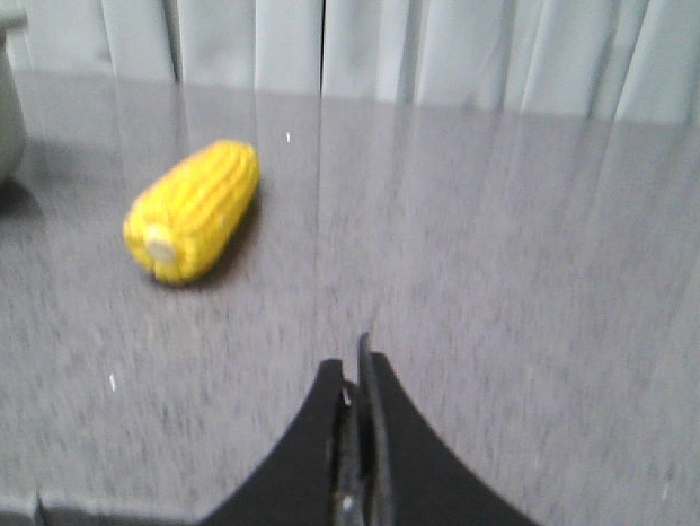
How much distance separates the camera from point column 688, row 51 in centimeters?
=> It's roughly 68.1 centimeters from the lens.
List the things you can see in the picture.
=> Yellow corn, part of a grey container, dark gripper, grey surface, pale backdrop
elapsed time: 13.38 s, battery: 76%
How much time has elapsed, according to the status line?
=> The elapsed time is 13.38 s.
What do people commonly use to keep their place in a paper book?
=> A bookmark
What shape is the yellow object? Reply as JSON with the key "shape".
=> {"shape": "elongated, rounded cylinder"}
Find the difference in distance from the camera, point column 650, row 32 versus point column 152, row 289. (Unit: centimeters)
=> I'd say 36.7 centimeters.
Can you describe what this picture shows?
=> A toy-like ear of yellow corn lies on a speckled grey surface near the edge of a grey container, with a dark gripper at the bottom and a pale ridged backdrop behind.
